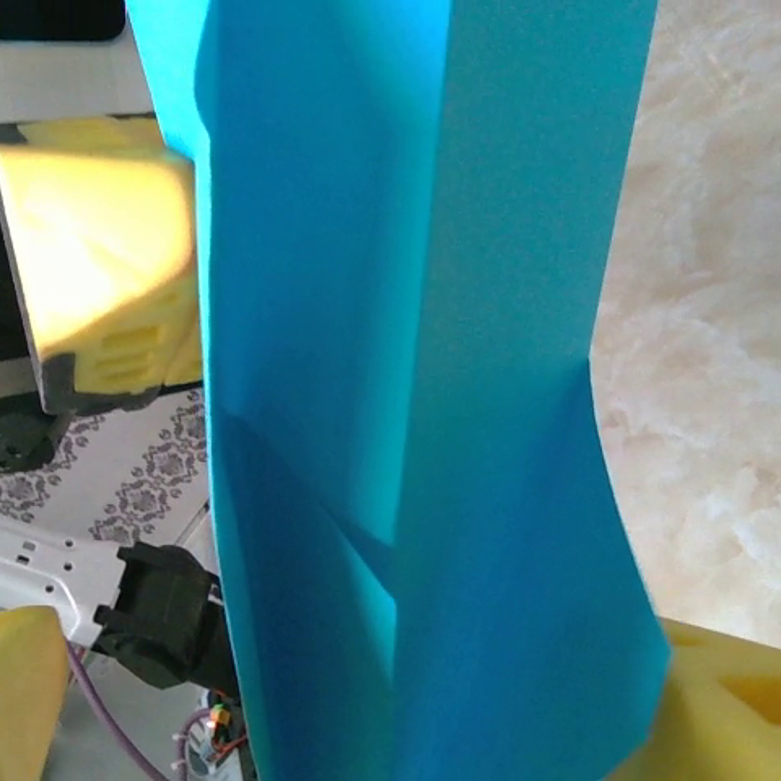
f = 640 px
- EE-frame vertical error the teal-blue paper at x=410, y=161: up 67 millimetres
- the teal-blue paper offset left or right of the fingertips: right 8 millimetres
